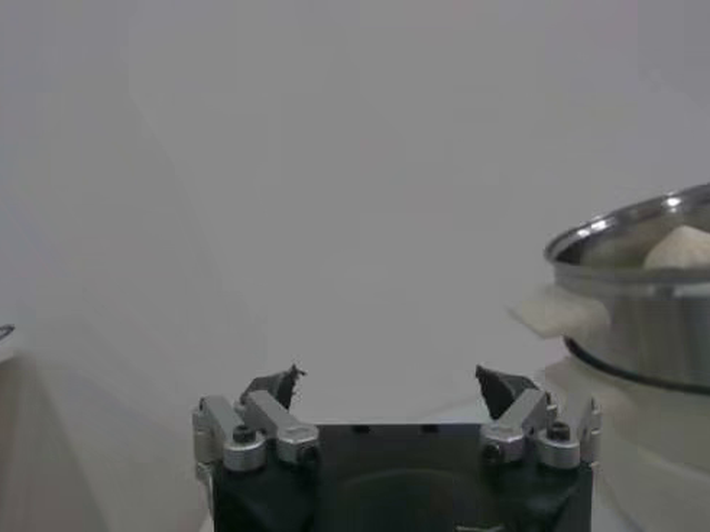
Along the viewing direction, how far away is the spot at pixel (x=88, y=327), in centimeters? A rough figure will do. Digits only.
65

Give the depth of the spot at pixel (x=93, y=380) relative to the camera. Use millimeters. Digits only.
661

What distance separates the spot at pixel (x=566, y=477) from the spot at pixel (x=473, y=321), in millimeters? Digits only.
514

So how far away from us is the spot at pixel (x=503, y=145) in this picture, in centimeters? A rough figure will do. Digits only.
60

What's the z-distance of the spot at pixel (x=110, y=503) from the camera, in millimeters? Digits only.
696

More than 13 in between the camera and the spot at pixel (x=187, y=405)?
Yes

